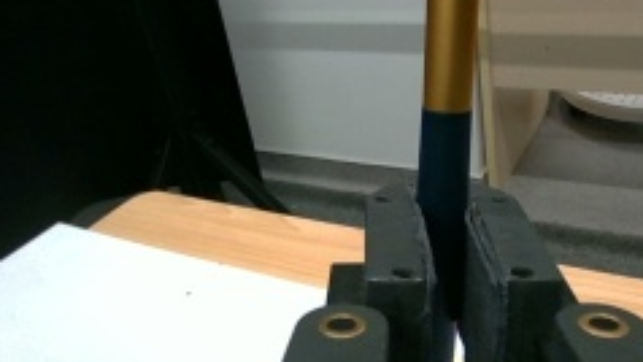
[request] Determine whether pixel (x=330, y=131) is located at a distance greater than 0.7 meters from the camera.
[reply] yes
